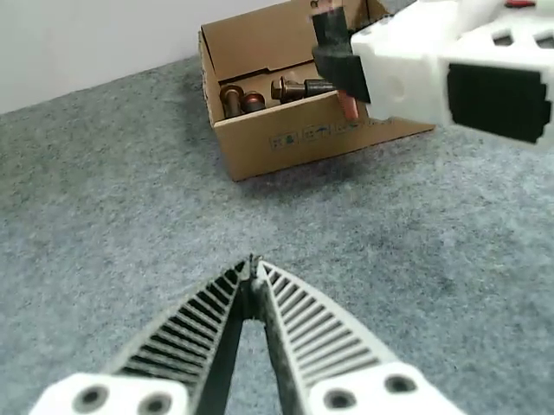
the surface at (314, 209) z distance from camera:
25.5 cm
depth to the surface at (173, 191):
29.1 cm
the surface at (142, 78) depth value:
41.5 cm
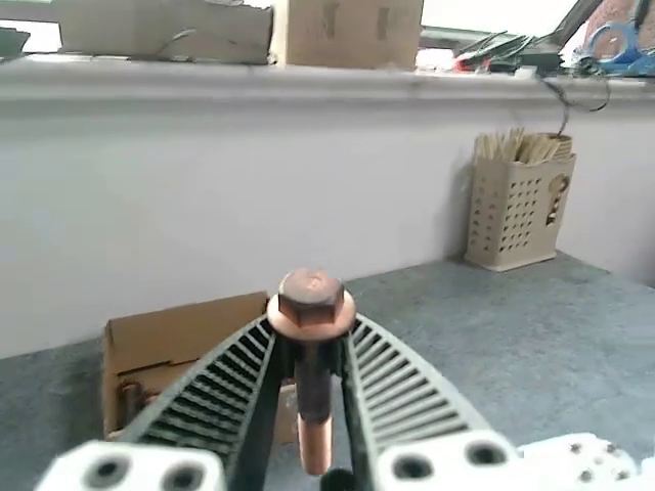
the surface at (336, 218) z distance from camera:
60.1 cm
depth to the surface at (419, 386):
9.3 cm
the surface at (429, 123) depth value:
63.0 cm
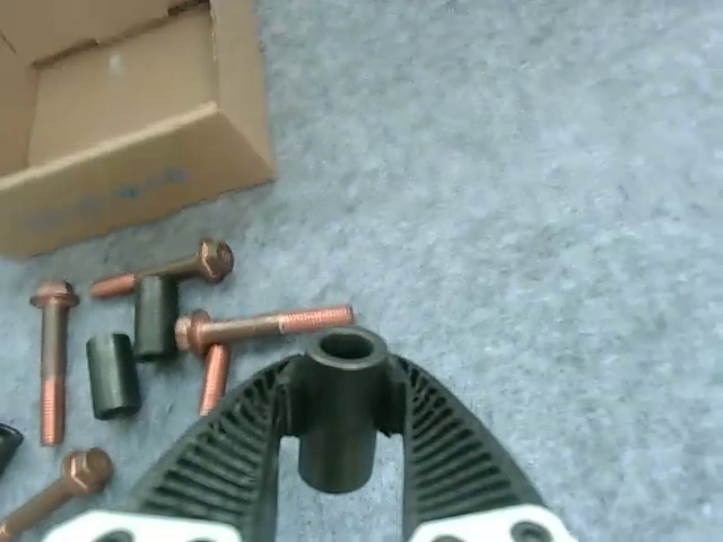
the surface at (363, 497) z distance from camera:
18.7 cm
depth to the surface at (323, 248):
22.6 cm
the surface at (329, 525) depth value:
18.7 cm
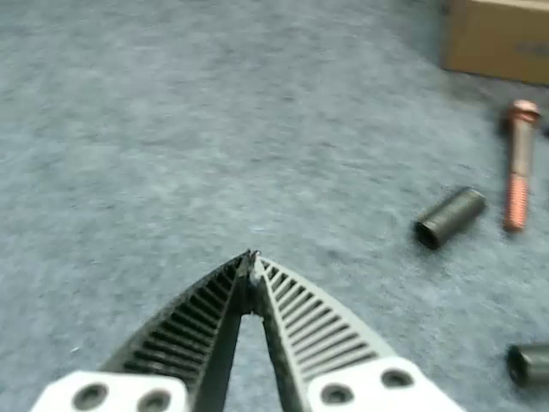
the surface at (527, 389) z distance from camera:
17.3 cm
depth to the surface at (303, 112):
24.3 cm
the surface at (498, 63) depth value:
23.2 cm
